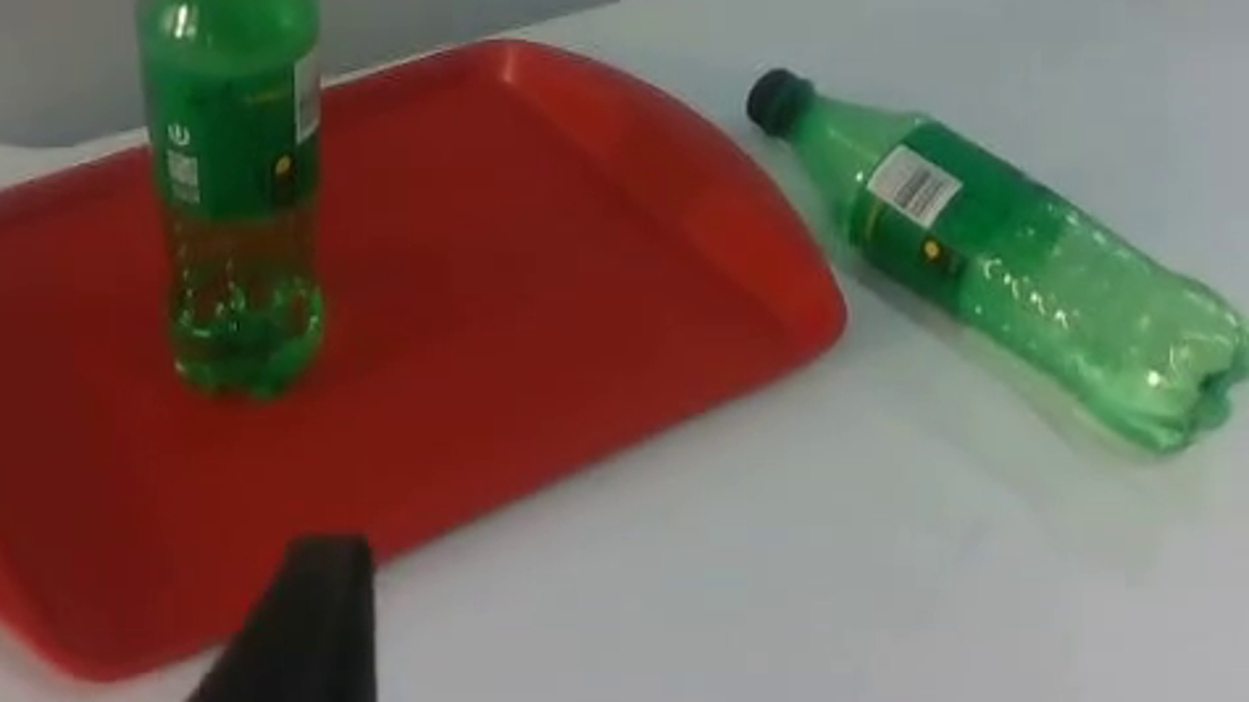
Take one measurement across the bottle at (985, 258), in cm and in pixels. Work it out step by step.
True size ≈ 6.3 cm
Endpoints: (952, 313), (1034, 181)
Size in pixels = √((1034 - 952)² + (313 - 181)²) = 155 px
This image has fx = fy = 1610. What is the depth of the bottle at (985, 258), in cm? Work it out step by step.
Distance from the camera = focal length · true size / size in pixels = 1610 · 6.3 / 155 = 65.4 cm
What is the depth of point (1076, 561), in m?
0.580
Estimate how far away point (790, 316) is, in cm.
66.6
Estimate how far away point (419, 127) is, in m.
0.767
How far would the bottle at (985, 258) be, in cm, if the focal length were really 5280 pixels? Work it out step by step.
Distance from the camera = focal length · true size / size in pixels = 5280 · 6.3 / 155 = 214.6 cm
